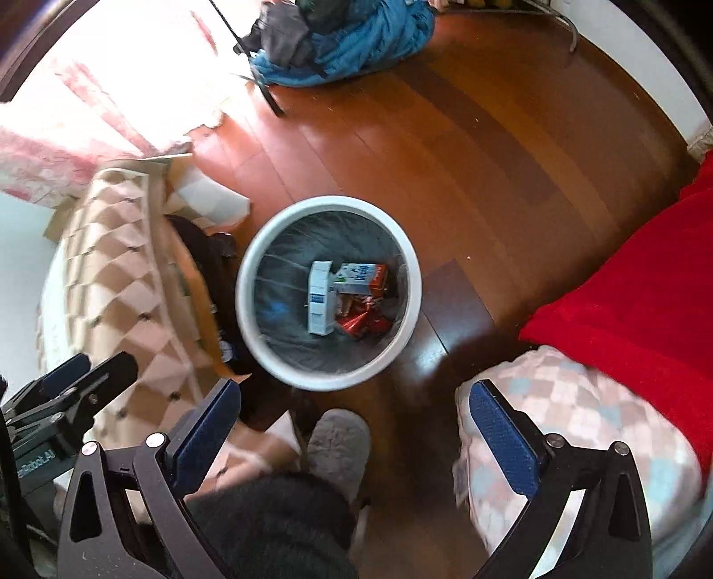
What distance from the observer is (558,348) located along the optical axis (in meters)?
0.28

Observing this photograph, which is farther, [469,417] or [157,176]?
[157,176]

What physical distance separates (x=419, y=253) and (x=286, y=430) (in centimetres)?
44.4

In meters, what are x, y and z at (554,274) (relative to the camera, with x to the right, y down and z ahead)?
(0.461, -0.067, 0.509)

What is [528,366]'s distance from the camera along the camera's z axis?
0.26 metres

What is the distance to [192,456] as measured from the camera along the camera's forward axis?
68mm

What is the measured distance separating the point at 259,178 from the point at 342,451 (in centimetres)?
74.5

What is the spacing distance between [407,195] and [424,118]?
0.859 feet

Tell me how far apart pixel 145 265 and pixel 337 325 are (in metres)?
0.36

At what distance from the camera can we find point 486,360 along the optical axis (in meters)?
0.53

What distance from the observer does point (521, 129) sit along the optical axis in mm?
548

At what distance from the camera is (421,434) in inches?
21.54

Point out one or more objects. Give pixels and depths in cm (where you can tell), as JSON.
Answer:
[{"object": "white-and-orange carton", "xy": [362, 275], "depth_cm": 49.0}, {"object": "round white trash bin", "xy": [412, 276], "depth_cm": 31.5}, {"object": "red cloth", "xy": [633, 311]}, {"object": "pastel checkered cover", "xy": [579, 427]}, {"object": "grey slipper", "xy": [338, 441], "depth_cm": 51.9}, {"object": "blue label", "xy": [321, 298], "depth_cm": 49.0}]

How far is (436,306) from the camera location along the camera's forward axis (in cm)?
57.0

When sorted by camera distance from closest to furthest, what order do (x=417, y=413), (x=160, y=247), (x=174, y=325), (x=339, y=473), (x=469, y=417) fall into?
(x=469, y=417) → (x=174, y=325) → (x=160, y=247) → (x=339, y=473) → (x=417, y=413)

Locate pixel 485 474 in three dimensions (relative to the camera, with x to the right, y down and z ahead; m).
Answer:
(0.113, 0.145, 0.182)

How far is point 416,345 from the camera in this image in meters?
0.57

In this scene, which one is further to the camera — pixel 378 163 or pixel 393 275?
pixel 378 163
